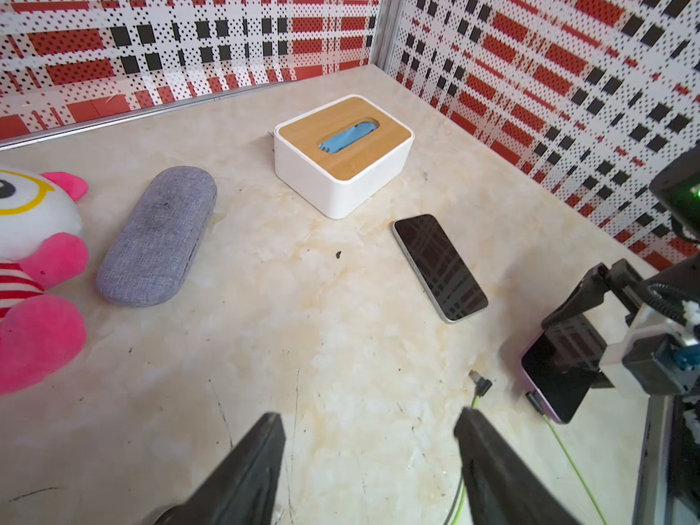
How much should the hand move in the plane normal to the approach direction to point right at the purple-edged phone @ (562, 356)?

right by 215 millimetres, then down by 151 millimetres

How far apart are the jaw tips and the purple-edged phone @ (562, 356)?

322 millimetres

